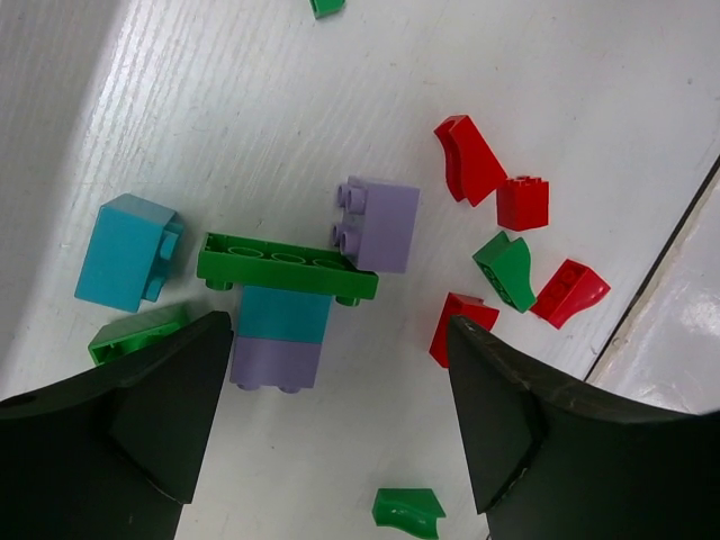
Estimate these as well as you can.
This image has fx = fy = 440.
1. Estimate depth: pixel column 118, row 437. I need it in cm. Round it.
8 centimeters
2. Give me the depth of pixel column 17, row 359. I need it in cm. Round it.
17 centimeters
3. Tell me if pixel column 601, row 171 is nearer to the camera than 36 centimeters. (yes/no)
yes
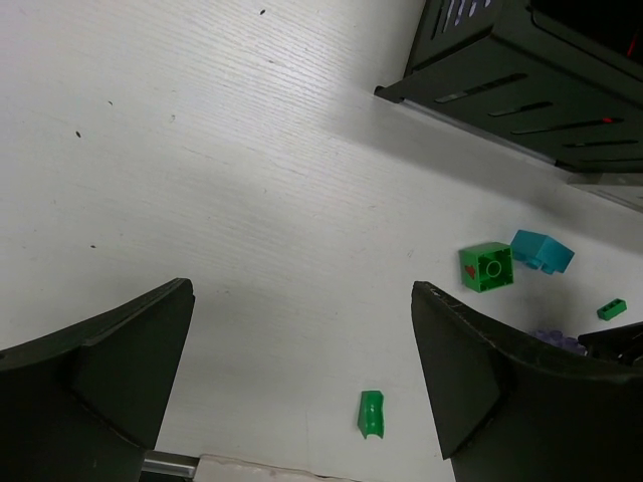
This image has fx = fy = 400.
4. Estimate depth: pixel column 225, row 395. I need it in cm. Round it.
30 centimeters
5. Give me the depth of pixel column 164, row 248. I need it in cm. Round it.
27 centimeters
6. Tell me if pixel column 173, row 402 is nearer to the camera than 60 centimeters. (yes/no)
yes
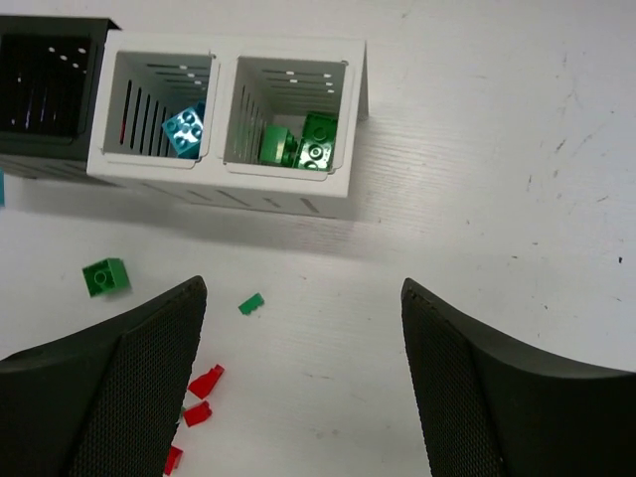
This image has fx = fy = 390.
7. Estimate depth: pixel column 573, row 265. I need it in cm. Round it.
35 centimeters
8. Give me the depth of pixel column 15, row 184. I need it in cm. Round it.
43 centimeters
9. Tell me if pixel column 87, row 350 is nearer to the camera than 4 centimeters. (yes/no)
no
